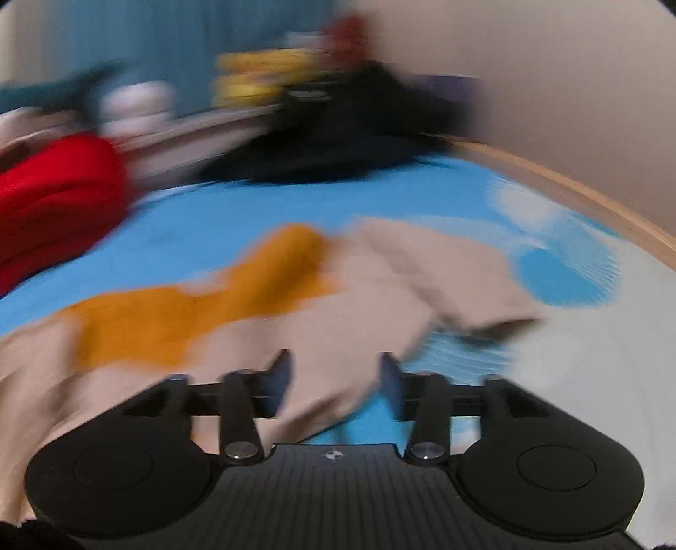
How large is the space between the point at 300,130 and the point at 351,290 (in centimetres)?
58.2

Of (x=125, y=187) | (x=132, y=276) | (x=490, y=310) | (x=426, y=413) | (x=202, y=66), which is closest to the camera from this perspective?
(x=426, y=413)

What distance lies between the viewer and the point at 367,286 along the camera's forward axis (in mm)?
316

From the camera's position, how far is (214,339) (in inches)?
9.59

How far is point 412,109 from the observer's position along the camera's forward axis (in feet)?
2.161

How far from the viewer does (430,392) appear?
82 millimetres

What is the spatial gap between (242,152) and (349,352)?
0.718 m

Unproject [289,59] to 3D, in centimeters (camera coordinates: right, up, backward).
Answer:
(-17.8, 89.0, -101.8)

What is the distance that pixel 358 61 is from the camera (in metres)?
1.033

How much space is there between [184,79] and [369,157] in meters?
1.377

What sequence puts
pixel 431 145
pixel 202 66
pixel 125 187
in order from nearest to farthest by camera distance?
pixel 125 187, pixel 431 145, pixel 202 66

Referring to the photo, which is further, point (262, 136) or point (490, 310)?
point (262, 136)

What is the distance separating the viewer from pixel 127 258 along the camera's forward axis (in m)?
0.470

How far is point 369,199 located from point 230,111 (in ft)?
2.569

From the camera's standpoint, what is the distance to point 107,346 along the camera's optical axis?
26.2 cm

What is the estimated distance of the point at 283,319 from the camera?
276mm

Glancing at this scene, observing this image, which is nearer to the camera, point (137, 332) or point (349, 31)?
point (137, 332)

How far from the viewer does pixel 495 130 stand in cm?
99.3

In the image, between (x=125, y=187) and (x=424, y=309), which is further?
(x=125, y=187)

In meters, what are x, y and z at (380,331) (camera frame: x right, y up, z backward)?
(0.039, -0.040, -0.262)

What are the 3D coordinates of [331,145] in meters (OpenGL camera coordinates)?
(-0.007, 0.310, -0.659)

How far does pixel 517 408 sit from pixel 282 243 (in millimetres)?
271

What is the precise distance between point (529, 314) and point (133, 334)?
1.255ft
